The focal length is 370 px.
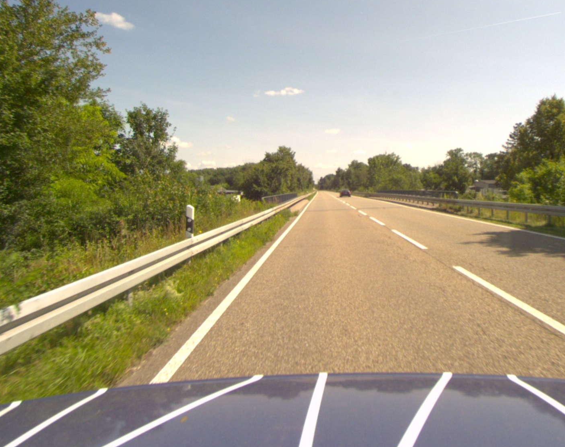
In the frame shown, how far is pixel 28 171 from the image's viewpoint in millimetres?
10984

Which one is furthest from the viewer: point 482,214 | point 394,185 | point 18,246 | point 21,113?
point 394,185

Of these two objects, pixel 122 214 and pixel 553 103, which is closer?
pixel 122 214

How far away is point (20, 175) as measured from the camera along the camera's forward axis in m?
10.9

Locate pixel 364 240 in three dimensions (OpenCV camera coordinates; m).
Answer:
(2.67, 0.53, 11.44)

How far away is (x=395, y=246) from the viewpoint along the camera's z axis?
33.1ft

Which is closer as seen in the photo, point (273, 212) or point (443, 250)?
point (443, 250)

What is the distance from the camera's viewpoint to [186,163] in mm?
21742

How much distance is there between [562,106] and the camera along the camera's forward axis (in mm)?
27373

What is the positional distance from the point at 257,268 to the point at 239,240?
2.23 meters

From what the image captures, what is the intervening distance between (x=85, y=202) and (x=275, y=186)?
46.1 meters

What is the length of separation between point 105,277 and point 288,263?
12.4ft

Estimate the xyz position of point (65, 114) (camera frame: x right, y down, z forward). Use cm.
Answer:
(-618, -319, 1122)

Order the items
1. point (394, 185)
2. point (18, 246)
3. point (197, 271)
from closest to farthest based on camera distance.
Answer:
1. point (197, 271)
2. point (18, 246)
3. point (394, 185)

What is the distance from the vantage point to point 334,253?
9325 millimetres

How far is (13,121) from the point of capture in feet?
27.5

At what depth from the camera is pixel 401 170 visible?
67.5 m

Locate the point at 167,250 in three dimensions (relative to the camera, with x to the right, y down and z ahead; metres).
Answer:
(-3.07, 0.70, 10.76)

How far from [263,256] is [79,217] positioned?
24.5ft

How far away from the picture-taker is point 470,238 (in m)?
10.9

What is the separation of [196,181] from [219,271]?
1828 cm

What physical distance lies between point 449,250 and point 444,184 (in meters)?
46.6
